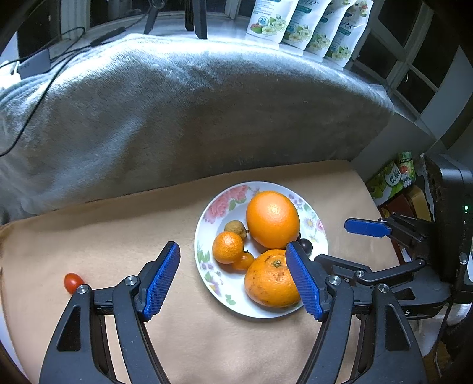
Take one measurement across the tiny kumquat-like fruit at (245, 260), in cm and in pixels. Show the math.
Physical size ≈ 2.5 cm
Endpoints: (236, 270), (251, 254)
Size in the image = sqrt((251 - 236)^2 + (270 - 254)^2) = 22 px
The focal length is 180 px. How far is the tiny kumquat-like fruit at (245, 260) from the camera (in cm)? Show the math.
Depth = focal length * physical size / size in the image = 180 * 2.5 / 22 = 20.5 cm
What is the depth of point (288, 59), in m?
0.14
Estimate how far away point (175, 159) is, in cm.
20.0
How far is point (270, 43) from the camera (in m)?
0.23
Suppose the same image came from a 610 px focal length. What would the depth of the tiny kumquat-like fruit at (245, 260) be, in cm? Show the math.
Depth = focal length * physical size / size in the image = 610 * 2.5 / 22 = 69.3 cm
